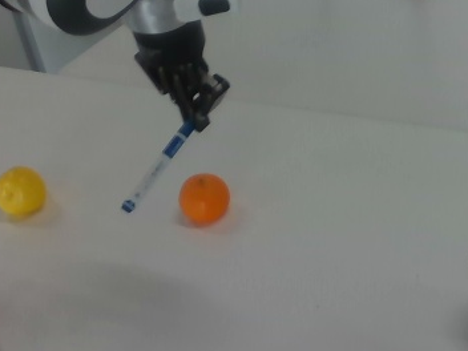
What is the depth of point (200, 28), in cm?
87.5
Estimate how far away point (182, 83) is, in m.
0.912
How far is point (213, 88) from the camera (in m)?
0.895
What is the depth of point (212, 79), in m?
0.900
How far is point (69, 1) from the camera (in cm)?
70.1
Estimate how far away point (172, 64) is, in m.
0.874
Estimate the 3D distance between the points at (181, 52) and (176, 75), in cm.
4.3
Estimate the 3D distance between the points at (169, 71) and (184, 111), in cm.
7.2
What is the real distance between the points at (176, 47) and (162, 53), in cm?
1.7
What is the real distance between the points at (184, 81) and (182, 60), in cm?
4.4
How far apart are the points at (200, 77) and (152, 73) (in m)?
0.089
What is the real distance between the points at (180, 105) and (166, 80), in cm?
4.8
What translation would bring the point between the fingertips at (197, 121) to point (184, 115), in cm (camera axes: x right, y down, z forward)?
-1.5, -0.8, -1.3
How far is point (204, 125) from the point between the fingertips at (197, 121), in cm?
2.5
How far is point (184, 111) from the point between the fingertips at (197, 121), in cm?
2.5
